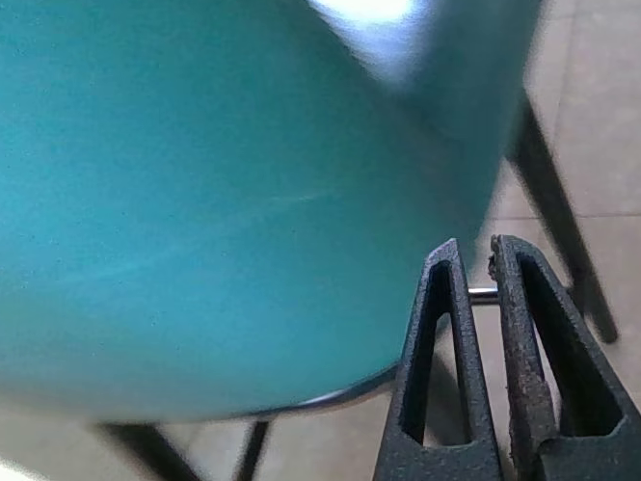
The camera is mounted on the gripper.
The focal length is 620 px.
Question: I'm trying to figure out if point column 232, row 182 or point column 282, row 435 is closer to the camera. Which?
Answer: point column 232, row 182

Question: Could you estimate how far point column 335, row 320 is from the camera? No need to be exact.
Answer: about 231 mm

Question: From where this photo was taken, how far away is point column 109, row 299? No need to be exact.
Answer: about 192 mm

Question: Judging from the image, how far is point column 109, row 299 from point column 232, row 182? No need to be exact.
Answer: about 54 mm

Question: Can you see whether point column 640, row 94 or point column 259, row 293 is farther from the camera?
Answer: point column 640, row 94

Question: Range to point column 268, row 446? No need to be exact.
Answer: about 938 mm

